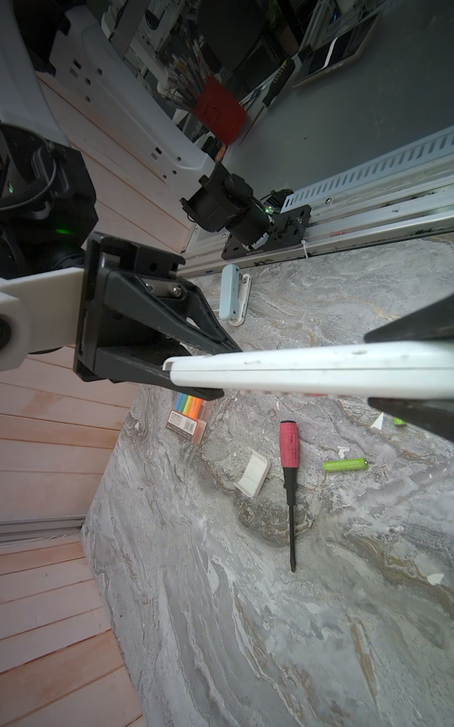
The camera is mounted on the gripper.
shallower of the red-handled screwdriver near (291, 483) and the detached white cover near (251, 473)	the red-handled screwdriver
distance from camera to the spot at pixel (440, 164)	0.313m
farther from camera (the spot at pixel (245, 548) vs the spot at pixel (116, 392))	the spot at pixel (116, 392)
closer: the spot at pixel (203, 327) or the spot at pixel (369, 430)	the spot at pixel (203, 327)
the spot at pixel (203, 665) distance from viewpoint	0.307m
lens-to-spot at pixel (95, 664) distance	0.408m
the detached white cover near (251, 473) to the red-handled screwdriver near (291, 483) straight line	0.063m
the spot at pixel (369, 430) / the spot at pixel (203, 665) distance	0.350m
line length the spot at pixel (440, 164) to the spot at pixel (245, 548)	0.530m
